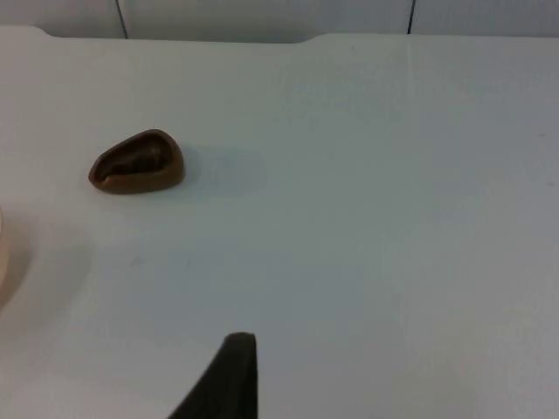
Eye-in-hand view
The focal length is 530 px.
Estimate the depth separation of point x=513, y=62 relative to the cup at x=136, y=161.
(a) 8.4 inches
(b) 5.6 inches

(b) 5.6 inches

Estimate the depth separation of point x=527, y=78 relative to point x=367, y=316.
(a) 8.4 inches
(b) 16.3 inches

(a) 8.4 inches

Estimate the depth separation of point x=320, y=30 relative to point x=486, y=253.
(a) 5.3 inches
(b) 10.2 inches

(b) 10.2 inches

what is distance of point x=110, y=322 to the camera
(a) 12.2 inches
(b) 17.5 inches

(b) 17.5 inches

How far into the scene is point x=443, y=319, counting from the camera?
(a) 17.2 inches
(b) 30.0 inches

(a) 17.2 inches

Estimate the distance that separates point x=527, y=78 and the cup at x=136, y=161.
(a) 18.7 inches
(b) 10.5 inches

(a) 18.7 inches

